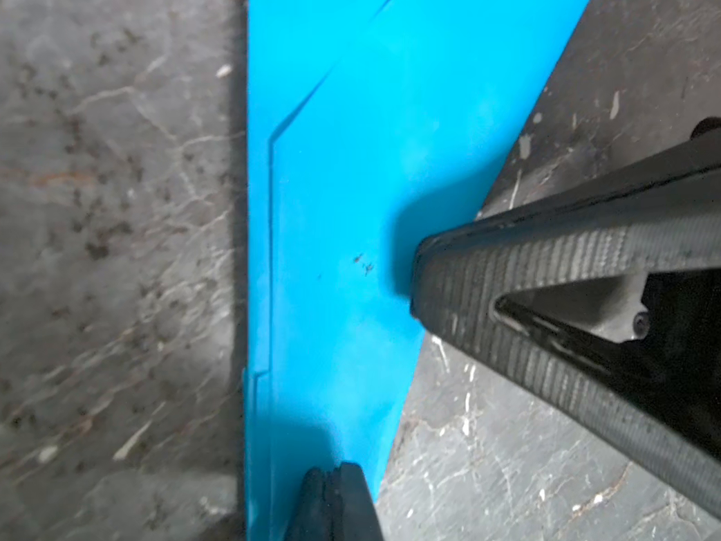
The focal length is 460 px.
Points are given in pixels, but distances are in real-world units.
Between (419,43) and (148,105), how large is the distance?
53 mm

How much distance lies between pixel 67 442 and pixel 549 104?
0.121 meters

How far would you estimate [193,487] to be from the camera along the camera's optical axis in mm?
86

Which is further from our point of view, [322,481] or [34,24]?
[322,481]

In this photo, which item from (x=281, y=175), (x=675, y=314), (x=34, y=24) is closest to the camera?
(x=34, y=24)

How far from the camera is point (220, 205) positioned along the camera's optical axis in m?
0.078

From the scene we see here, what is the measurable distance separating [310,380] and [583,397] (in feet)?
0.171

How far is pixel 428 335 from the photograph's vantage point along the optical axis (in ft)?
0.361

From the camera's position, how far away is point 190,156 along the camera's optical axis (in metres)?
0.074

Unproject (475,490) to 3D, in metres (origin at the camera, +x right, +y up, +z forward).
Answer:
(0.030, -0.054, 0.130)

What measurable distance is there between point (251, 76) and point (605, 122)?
0.101 m

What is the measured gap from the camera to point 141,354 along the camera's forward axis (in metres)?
0.076

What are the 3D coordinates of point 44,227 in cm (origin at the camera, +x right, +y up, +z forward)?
(-4.7, 0.6, 6.5)

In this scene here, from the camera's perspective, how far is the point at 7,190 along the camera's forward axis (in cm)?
6.2

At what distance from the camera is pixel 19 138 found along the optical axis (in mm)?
61

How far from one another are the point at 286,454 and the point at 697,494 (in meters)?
0.075

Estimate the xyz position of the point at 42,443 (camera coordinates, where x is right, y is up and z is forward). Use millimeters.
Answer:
(-50, -25, 71)

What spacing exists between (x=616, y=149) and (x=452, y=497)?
100mm

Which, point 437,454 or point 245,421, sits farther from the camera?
point 437,454

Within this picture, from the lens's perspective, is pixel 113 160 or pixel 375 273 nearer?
pixel 113 160

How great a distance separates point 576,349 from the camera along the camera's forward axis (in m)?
0.099

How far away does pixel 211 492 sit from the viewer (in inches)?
3.49

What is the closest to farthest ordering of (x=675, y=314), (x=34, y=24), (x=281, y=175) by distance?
(x=34, y=24)
(x=281, y=175)
(x=675, y=314)
